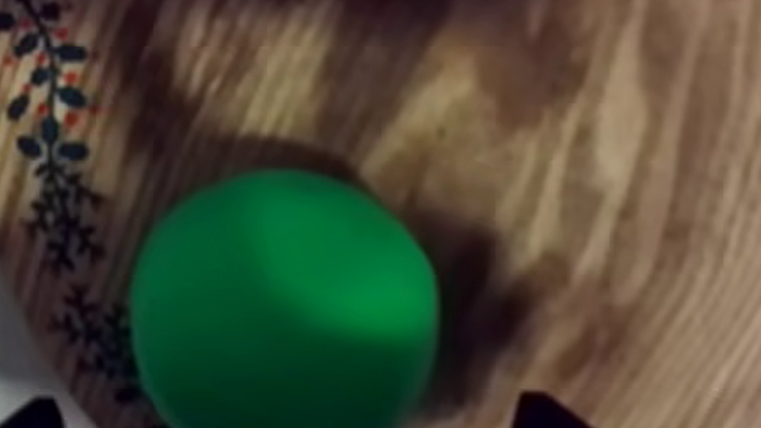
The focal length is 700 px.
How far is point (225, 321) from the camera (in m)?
0.128
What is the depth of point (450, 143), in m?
0.167
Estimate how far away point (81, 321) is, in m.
0.176
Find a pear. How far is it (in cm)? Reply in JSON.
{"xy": [286, 334], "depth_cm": 12.8}
